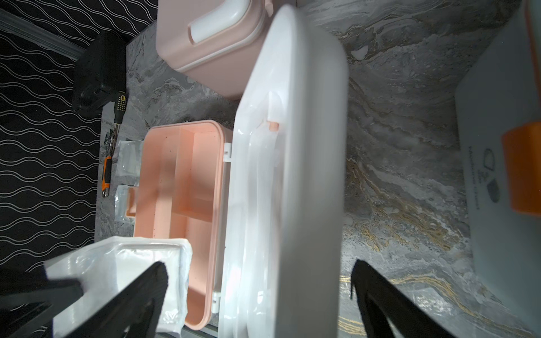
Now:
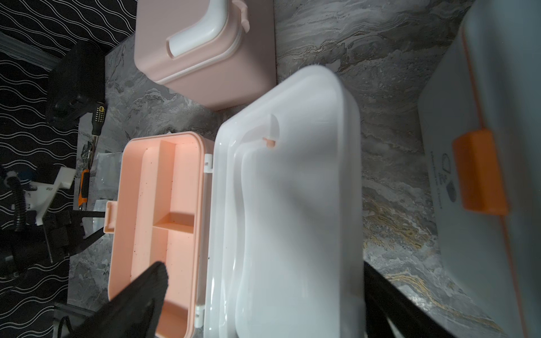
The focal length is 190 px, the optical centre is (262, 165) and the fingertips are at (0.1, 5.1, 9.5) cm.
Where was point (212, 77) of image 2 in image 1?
[232, 65]
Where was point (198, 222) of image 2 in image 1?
[216, 210]
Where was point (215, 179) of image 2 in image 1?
[233, 168]
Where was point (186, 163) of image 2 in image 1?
[205, 152]
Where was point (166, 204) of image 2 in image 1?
[184, 192]
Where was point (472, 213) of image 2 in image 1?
[522, 215]
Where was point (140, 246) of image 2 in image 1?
[159, 232]
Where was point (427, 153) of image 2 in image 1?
[464, 149]
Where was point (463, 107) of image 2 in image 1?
[520, 96]
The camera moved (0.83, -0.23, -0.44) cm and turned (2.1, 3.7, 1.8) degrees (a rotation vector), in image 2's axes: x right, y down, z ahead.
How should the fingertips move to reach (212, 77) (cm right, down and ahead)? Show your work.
Match in image 1: (232, 65)
Lens distortion: small
With the camera's turn undone = (232, 65) rotated by (-2.1, -3.7, -1.8) degrees = (217, 74)
Disparity in x = 217 - 212 = 5 px, too small to triangulate
Depth by eye ≈ 26.1 cm
Right of the camera ≈ -6.9 cm
Down from the camera ≈ -11.3 cm
From the fingertips = (right, down, depth) - fingertips = (-6.9, -11.3, 26.1) - (0.1, 5.1, 9.5) = (-7.0, -16.4, 16.6) cm
If I closed now, would that point be between the fingertips? no
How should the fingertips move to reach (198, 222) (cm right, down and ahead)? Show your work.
Match in image 1: (216, 210)
Lens distortion: small
With the camera's turn undone = (216, 210) rotated by (-2.1, -3.7, -1.8) degrees = (204, 220)
Disparity in x = 204 - 198 = 6 px, too small to triangulate
Depth by eye ≈ 20.7 cm
Right of the camera ≈ -7.0 cm
Down from the camera ≈ 5.8 cm
From the fingertips = (right, down, depth) - fingertips = (-7.0, 5.8, 20.7) - (0.1, 5.1, 9.5) = (-7.1, 0.7, 11.2) cm
If I closed now, would that point be between the fingertips? no
